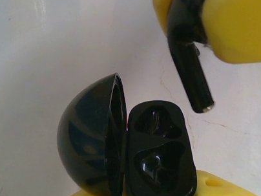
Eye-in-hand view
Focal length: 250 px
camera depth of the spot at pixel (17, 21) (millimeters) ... 311
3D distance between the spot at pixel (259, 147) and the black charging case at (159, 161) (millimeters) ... 179
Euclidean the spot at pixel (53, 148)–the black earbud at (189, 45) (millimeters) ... 166
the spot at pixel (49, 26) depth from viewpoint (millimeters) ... 313
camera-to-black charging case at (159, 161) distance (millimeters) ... 84
